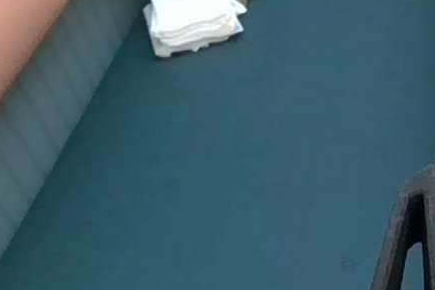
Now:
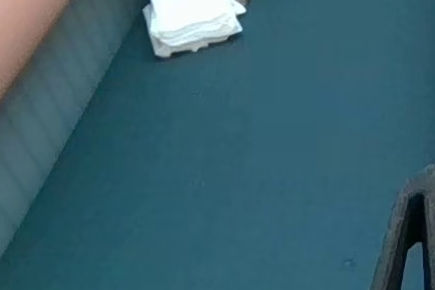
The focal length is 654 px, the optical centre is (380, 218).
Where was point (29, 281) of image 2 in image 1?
[29, 281]
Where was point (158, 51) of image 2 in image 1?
[158, 51]
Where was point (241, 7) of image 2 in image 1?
[241, 7]
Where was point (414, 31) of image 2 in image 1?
[415, 31]
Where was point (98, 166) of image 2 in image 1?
[98, 166]
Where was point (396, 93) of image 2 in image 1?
[397, 94]
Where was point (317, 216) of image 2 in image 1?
[317, 216]
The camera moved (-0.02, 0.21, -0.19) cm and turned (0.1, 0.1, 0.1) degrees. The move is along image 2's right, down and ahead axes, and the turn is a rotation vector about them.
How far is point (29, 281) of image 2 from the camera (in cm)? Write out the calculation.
Same point in image 1: (29, 281)
Lens distortion: small
Corrected for the turn = (29, 281) rotated by (-0.1, -0.1, -0.1) degrees = (28, 283)
Disparity in y = 283 − 281 = 2 px, too small to triangulate
Estimated depth ≈ 71.7 cm
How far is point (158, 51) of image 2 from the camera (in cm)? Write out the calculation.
Same point in image 1: (158, 51)
Lens distortion: small
Corrected for the turn = (158, 51) rotated by (-0.1, -0.1, -0.1) degrees = (157, 53)
Disparity in y = 53 − 51 = 2 px, too small to triangulate
Estimated depth ≈ 95.7 cm
